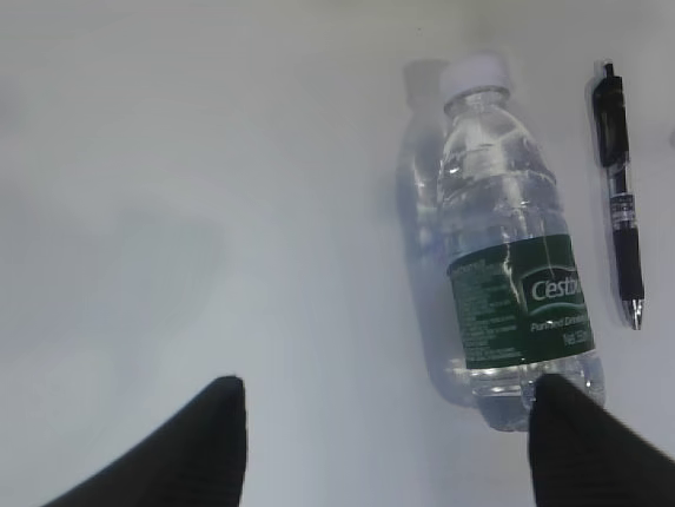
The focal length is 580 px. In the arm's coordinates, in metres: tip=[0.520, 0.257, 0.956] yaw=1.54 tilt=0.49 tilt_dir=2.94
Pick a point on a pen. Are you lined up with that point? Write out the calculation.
Pen: at (608, 100)
Going straight down, the gripper lands at: (352, 365)
Error right in the picture ~ 0.140 m
Error up in the picture ~ 0.144 m
Picture right, in the arm's axes = (cos(yaw), sin(yaw)) = (cos(1.54), sin(1.54)) = (0.031, 1.000)
Picture up, in the arm's axes = (-sin(yaw), cos(yaw)) = (-1.000, 0.031)
Move = error right * picture right + error up * picture up = 0.140 * (0.031, 1.000) + 0.144 * (-1.000, 0.031) = (-0.140, 0.144) m
Target = tip + move = (0.520, 0.257) + (-0.140, 0.144) = (0.380, 0.401) m
Distance to move = sqrt((-0.140)**2 + 0.144**2) = 0.201 m
Lined up (within 0.02 m)? 0.201 >= 0.02, so no
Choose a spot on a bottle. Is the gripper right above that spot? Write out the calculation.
Bottle: at (522, 315)
Going straight down, the gripper lands at: (352, 365)
Error right in the picture ~ 0.072 m
Error up in the picture ~ 0.025 m
Picture right, in the arm's axes = (cos(yaw), sin(yaw)) = (cos(1.54), sin(1.54)) = (0.031, 1.000)
Picture up, in the arm's axes = (-sin(yaw), cos(yaw)) = (-1.000, 0.031)
Move = error right * picture right + error up * picture up = 0.072 * (0.031, 1.000) + 0.025 * (-1.000, 0.031) = (-0.023, 0.073) m
Target = tip + move = (0.520, 0.257) + (-0.023, 0.073) = (0.497, 0.330) m
Distance to move = sqrt((-0.023)**2 + 0.073**2) = 0.077 m
Lined up (within 0.02 m)? 0.077 >= 0.02, so no
